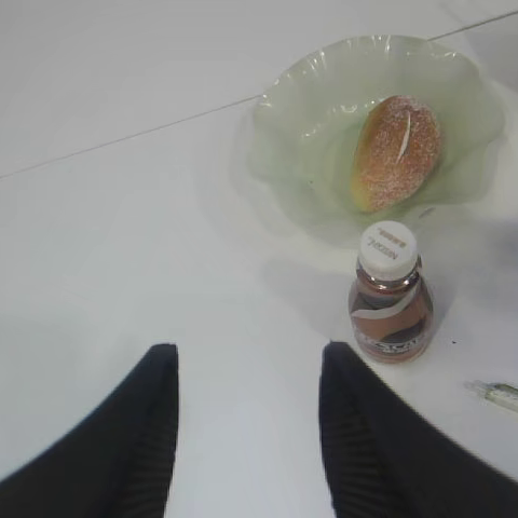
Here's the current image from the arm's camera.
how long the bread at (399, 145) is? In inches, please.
approx. 4.0 in
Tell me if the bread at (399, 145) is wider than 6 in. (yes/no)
no
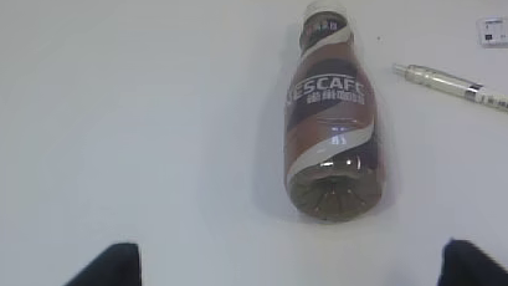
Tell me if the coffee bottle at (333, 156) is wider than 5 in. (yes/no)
no
